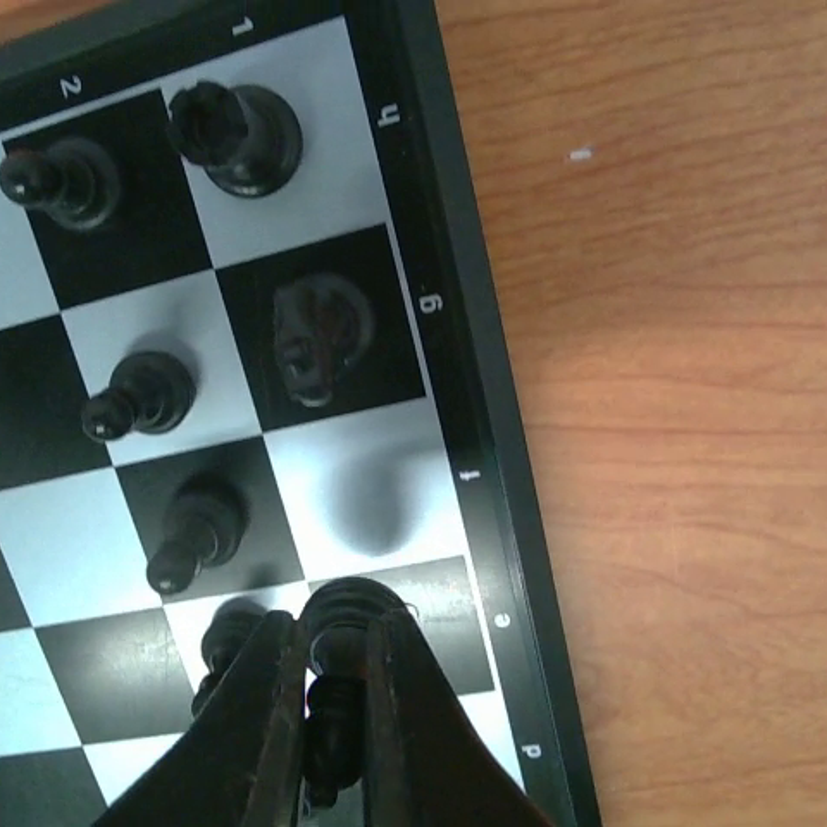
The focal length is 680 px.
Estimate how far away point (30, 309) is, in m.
0.128
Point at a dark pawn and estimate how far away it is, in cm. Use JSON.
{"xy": [69, 181], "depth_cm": 10.8}
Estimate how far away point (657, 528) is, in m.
0.141
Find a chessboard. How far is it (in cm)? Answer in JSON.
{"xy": [66, 319], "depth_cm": 12.7}
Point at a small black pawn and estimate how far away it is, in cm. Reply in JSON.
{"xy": [147, 397], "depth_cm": 11.6}
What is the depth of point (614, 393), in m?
0.134
